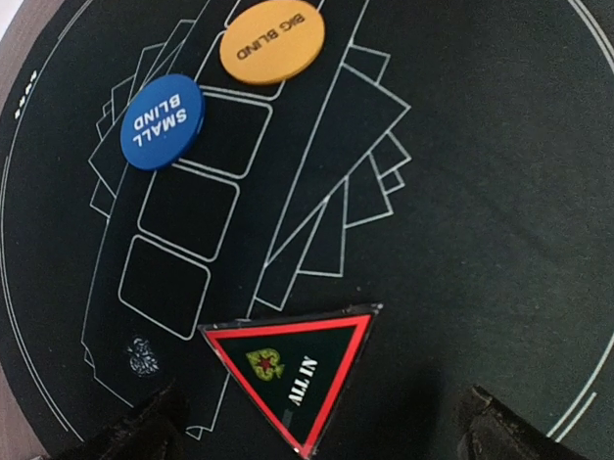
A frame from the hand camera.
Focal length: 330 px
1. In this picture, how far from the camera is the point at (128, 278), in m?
Roughly 0.138 m.
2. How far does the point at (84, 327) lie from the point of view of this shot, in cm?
Roughly 14.2 cm from the viewpoint.
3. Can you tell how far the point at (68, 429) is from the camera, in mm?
About 142 mm.
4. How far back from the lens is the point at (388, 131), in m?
The depth is 0.118 m.
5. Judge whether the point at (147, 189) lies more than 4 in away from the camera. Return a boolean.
True
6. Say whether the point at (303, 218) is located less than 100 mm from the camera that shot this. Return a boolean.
False
